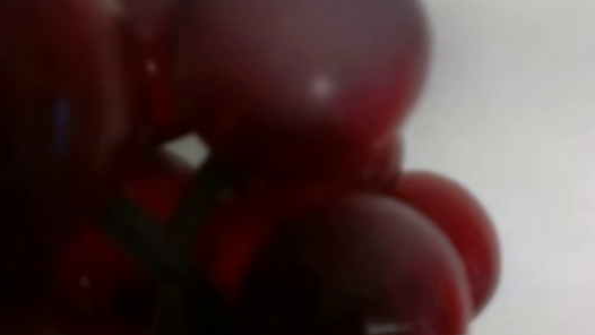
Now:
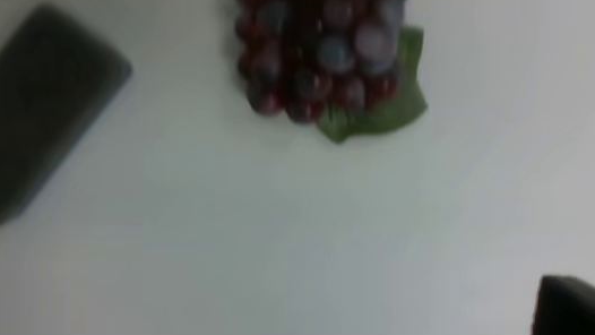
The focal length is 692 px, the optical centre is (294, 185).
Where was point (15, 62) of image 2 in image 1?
out of view
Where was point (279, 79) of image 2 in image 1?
out of view
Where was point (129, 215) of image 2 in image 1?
out of view
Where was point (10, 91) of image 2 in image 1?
out of view
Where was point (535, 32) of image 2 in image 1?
out of view
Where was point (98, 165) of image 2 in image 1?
out of view
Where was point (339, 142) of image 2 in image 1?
out of view
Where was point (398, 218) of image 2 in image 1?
out of view
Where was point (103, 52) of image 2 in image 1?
out of view
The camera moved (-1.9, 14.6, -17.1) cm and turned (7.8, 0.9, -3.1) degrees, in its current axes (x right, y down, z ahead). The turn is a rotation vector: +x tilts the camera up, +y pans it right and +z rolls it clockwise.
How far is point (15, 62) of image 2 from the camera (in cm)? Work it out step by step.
In image 1: out of view, so can't triangulate
Estimated depth ≈ 35.4 cm
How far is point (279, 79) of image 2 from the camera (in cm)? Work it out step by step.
In image 1: out of view, so can't triangulate
Estimated depth ≈ 33.0 cm
